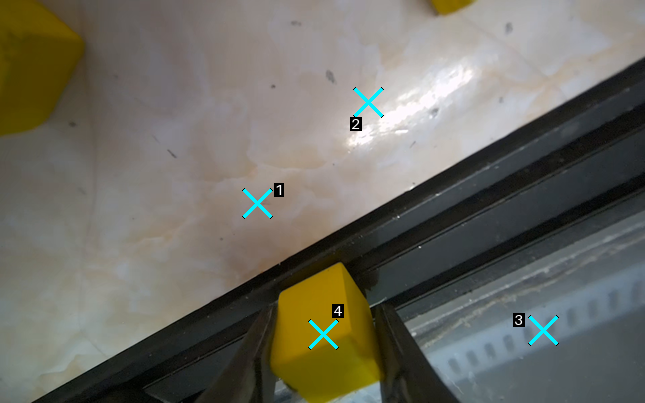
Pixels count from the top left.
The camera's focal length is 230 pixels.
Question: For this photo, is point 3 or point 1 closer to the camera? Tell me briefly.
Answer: Point 1.

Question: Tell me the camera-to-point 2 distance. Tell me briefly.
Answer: Estimated at 71 mm.

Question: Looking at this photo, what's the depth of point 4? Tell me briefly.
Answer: Close to 74 mm.

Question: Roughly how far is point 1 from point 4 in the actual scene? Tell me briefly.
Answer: approx 48 mm

